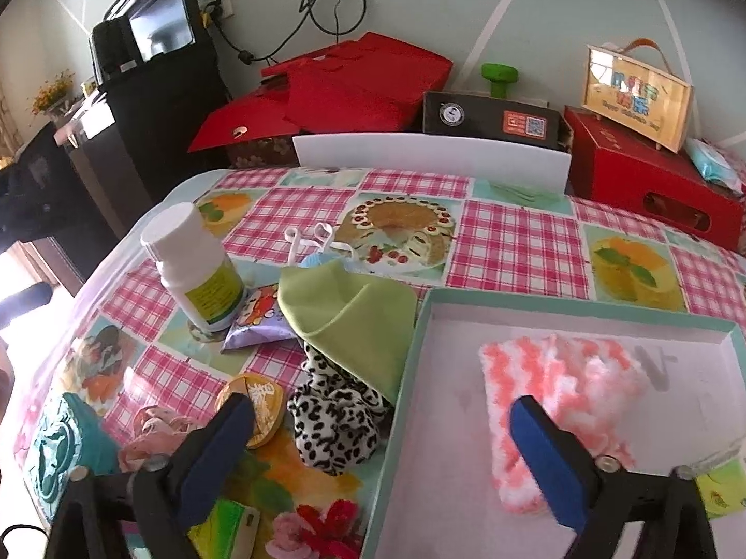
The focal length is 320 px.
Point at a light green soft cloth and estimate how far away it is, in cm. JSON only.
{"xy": [357, 318], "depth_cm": 17.2}
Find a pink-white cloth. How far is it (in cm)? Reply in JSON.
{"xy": [584, 381], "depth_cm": 11.1}
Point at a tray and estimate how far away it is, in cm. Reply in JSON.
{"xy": [443, 547], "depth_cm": 12.8}
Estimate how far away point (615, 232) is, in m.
0.260
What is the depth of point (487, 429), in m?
0.167
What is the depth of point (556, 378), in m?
0.121
